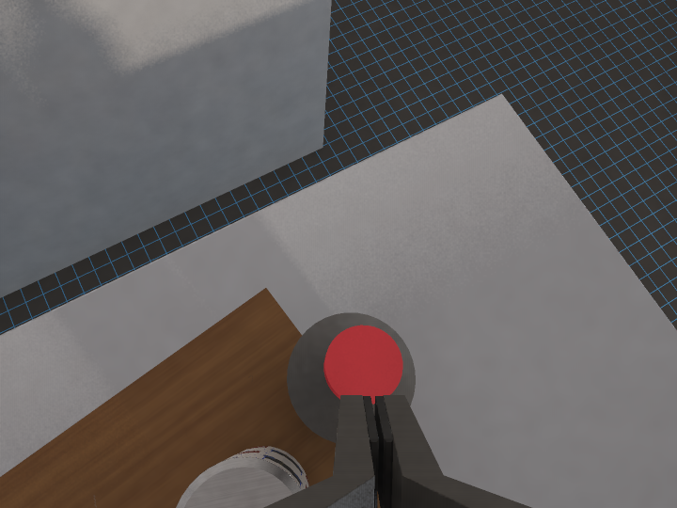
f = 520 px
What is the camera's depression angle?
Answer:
72°.
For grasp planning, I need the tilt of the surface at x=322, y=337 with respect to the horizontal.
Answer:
64°.
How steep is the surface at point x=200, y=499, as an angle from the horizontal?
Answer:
0°.
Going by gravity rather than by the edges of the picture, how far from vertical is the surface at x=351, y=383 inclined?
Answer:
90°.
